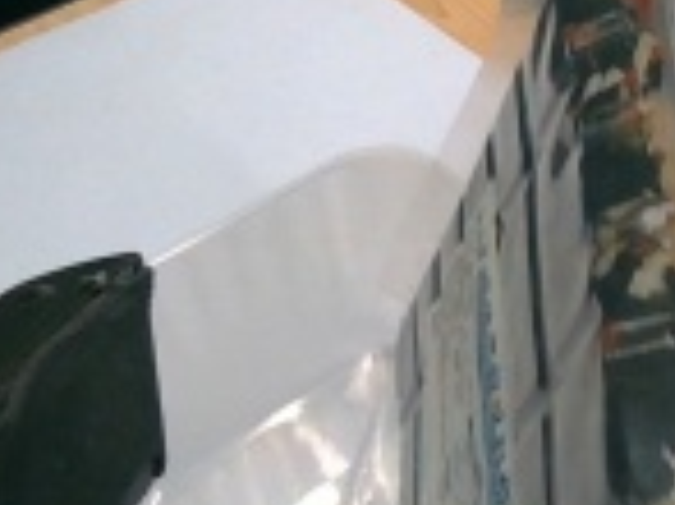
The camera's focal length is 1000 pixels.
Can you measure the bag at (617, 291) to point (98, 176) (cm)? 34.2
Can you measure point (539, 364) to point (544, 190) (cm)? 3.7
Can you measure point (300, 397) to point (530, 254) (cm)? 18.6
Can you measure point (388, 190) to point (57, 190) (cm)? 18.6
Of point (388, 190) and the bag at (617, 291), which is a longer way from the camera? point (388, 190)
Is point (530, 254) or is point (57, 190) the farther one from the camera? point (57, 190)
